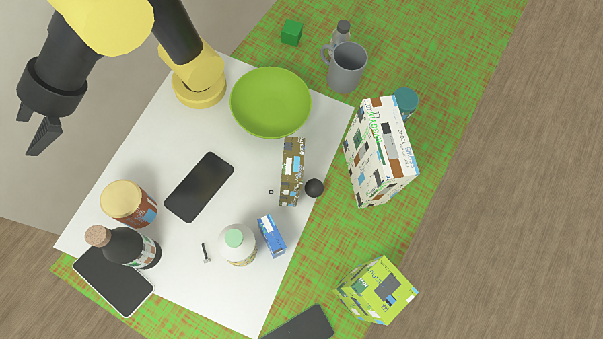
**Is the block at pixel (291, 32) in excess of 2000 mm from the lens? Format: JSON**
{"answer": false}

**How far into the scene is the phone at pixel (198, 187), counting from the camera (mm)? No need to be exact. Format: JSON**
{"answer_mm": 788}

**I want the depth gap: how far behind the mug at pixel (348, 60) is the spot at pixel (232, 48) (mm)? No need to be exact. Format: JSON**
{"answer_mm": 683}

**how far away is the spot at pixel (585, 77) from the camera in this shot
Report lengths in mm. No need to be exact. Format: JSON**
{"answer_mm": 2071}

